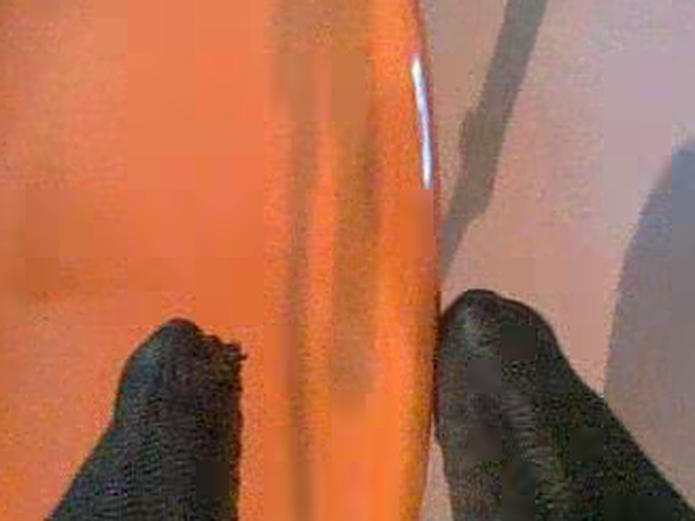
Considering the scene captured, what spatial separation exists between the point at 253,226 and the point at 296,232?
0.053 ft

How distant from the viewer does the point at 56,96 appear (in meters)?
0.22

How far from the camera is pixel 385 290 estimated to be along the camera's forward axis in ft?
0.35

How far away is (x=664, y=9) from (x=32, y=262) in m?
0.17

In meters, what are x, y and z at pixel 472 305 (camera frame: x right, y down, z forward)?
(0.013, 0.005, 0.094)

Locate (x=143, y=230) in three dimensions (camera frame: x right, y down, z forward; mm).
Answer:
(-49, -7, 204)

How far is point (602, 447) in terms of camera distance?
0.07 metres

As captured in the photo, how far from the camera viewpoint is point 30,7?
217 millimetres

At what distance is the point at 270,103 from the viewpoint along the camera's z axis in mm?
157

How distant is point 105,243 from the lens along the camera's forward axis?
0.709ft

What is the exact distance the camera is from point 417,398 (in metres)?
0.10

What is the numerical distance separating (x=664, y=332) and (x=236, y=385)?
11.8cm

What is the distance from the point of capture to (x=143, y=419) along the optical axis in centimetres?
7.7

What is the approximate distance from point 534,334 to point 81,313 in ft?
0.53

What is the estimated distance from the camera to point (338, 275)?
0.14 meters

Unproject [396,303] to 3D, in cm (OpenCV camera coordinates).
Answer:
(0.6, 0.5, 10.2)

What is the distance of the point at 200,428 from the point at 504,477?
0.03 metres
